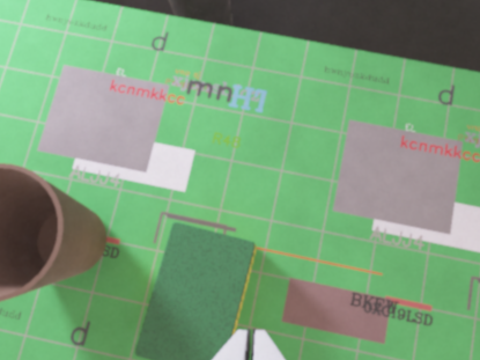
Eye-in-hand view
- claw alignment to the cup (inches): left 7.4, then up 0.1
- the sponge L/R of the jaws: left
- forward gripper travel left to the cup (inches): 5.3
